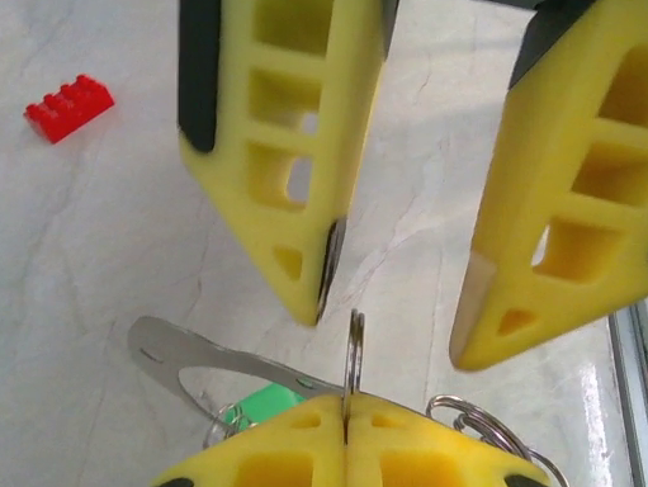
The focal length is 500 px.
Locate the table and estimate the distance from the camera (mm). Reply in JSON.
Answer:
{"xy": [84, 274], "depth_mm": 328}

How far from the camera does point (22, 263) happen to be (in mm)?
340

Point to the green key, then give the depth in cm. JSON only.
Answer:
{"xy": [269, 403], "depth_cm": 25.8}

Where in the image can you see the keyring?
(355,355)

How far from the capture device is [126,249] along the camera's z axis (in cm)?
33.6

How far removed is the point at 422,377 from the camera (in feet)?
0.843

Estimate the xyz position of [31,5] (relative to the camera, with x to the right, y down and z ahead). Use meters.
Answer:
(-0.344, -0.280, 0.590)

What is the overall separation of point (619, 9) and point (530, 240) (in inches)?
1.23

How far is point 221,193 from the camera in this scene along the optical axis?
3.12 inches

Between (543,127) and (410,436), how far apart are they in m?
0.048

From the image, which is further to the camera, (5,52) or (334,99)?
(5,52)

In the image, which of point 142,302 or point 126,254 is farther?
point 126,254

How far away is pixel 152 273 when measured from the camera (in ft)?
1.054

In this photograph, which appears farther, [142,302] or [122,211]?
[122,211]

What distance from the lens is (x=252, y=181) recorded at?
0.079 metres

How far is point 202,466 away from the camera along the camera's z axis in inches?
2.65

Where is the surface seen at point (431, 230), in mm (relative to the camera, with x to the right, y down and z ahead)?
(69, -8, 314)

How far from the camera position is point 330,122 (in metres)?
0.071

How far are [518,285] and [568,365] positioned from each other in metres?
0.208

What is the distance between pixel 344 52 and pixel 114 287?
0.952 ft
